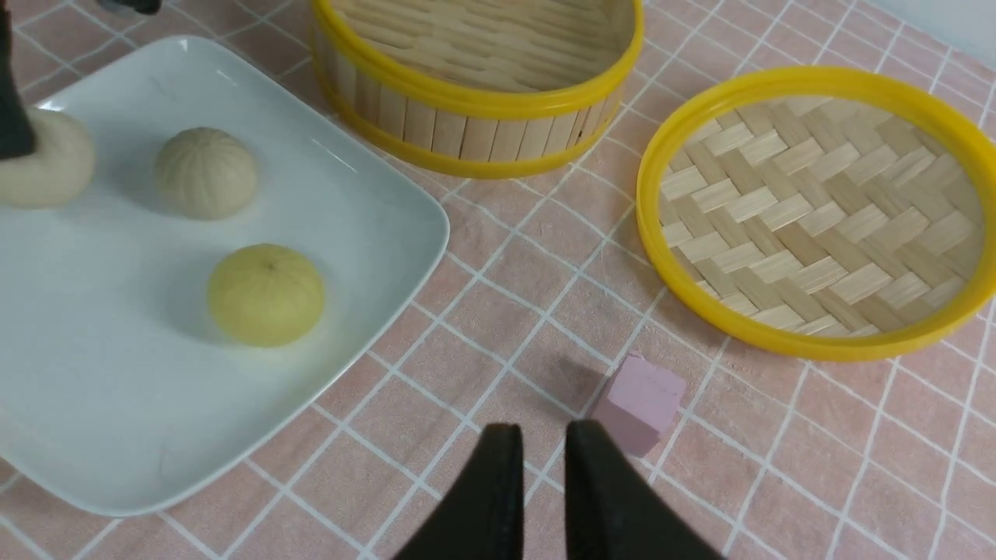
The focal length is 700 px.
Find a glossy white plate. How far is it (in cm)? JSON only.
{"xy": [143, 401], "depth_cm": 34.5}
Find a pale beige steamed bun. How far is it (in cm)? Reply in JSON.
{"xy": [205, 164], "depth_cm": 37.4}
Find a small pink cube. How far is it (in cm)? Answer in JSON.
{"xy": [638, 405], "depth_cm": 35.8}
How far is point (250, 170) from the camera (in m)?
0.397
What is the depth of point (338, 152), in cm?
44.4
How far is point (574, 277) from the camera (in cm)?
43.6
